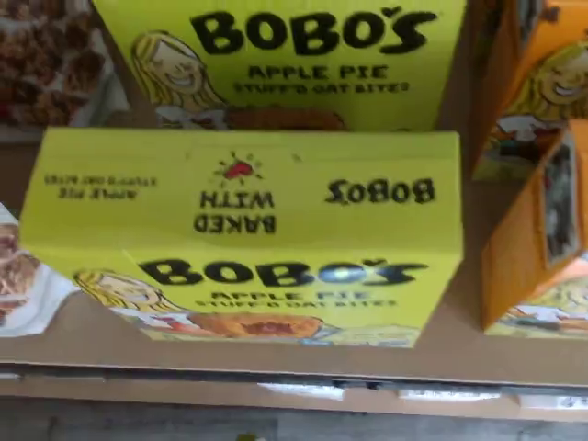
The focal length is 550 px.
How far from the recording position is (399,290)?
0.222 meters

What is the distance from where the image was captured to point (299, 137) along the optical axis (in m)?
0.206

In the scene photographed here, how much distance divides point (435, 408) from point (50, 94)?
78.8cm

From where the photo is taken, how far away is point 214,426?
100.2 centimetres

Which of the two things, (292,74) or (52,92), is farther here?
(52,92)

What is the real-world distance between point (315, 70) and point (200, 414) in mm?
875

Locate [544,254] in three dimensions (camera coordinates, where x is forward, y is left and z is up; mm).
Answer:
(222, -97, -10)

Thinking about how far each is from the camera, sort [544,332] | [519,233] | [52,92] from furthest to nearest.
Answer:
[52,92] > [544,332] > [519,233]

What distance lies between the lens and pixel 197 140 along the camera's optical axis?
0.209 meters

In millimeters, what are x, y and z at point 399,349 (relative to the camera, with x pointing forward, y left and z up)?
(322, -56, -69)

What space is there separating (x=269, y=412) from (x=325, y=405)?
122mm

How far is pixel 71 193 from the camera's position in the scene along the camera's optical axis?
0.662 ft

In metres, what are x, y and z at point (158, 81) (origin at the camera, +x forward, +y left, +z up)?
(0.281, 0.072, 0.075)

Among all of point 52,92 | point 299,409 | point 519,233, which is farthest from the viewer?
point 299,409

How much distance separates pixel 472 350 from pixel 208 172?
19.7cm

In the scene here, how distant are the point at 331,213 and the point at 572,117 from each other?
0.161m

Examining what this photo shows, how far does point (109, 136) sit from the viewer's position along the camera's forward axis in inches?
8.32

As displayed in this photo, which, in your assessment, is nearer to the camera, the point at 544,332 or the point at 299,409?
the point at 544,332

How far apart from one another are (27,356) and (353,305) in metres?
0.216

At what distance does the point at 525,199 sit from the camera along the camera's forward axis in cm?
24.8

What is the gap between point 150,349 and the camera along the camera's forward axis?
334mm

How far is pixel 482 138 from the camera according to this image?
1.065 feet
